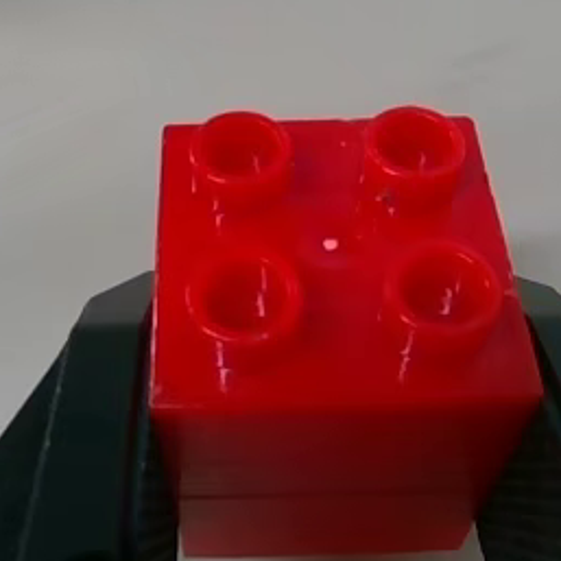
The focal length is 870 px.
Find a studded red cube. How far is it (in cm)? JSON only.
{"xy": [341, 352], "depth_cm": 6.8}
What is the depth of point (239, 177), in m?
0.076
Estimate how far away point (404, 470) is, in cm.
7.5
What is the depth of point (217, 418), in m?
0.067
